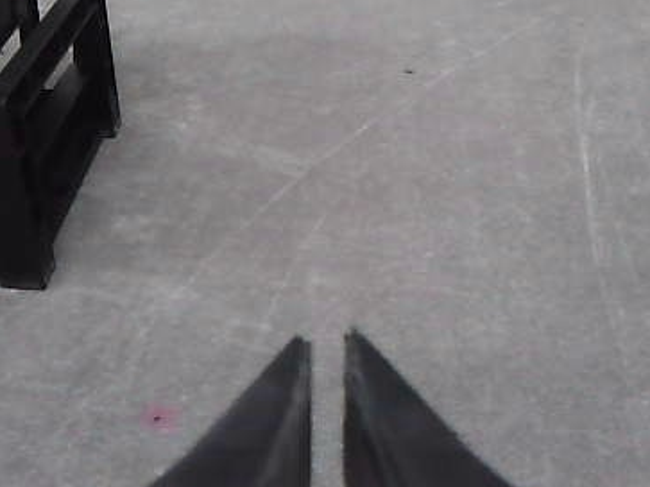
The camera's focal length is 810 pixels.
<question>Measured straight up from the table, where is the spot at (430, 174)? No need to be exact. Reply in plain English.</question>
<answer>Relative to the table, the height of the spot at (430, 174) is 0 mm.</answer>
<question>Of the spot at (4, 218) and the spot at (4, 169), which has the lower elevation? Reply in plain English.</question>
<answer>Of the spot at (4, 218) and the spot at (4, 169), the spot at (4, 218) is lower.</answer>
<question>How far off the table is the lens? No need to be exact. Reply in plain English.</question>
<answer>The camera is 206 mm above the table.</answer>
